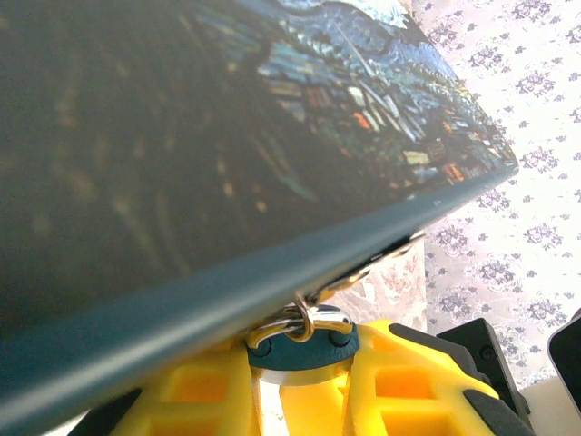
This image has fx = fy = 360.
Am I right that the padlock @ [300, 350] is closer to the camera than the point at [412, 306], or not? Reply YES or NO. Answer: YES.
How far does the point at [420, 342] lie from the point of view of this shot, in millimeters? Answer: 124 millimeters.
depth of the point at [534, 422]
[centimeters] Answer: 13.4 centimeters.
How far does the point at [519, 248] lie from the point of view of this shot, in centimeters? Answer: 55.2 centimeters.
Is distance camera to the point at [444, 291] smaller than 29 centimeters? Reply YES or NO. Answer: NO.
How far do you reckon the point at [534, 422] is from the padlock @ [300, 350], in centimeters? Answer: 11.8 centimeters.
